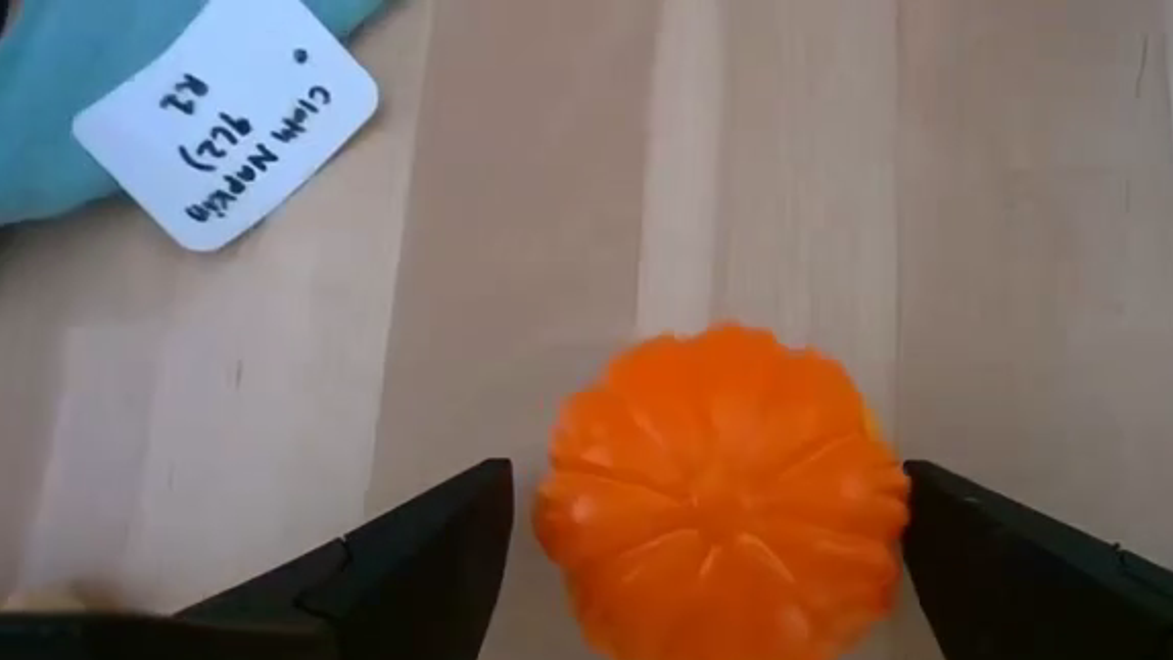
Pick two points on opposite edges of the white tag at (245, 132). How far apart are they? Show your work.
Actual size ≈ 3.6 cm
Endpoints: (170, 47), (296, 189)
Size in the image = √((296 - 170)² + (189 - 47)²) = 190 px
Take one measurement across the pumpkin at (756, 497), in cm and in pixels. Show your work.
Actual size ≈ 4.9 cm
Endpoints: (570, 590), (879, 436)
Size in the image = √((879 - 570)² + (590 - 436)²) = 345 px
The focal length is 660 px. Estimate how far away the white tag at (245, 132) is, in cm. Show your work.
Distance from the camera = focal length × actual size / size in the image = 660 × 3.6 / 190 = 12.5 cm
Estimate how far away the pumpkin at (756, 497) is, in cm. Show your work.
Distance from the camera = focal length × actual size / size in the image = 660 × 4.9 / 345 = 9.4 cm
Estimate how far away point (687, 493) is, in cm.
8.9
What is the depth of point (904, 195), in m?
0.119
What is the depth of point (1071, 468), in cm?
10.8
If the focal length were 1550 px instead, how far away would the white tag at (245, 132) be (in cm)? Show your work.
Distance from the camera = focal length × actual size / size in the image = 1550 × 3.6 / 190 = 29.4 cm
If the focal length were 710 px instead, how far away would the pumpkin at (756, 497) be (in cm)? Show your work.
Distance from the camera = focal length × actual size / size in the image = 710 × 4.9 / 345 = 10.1 cm
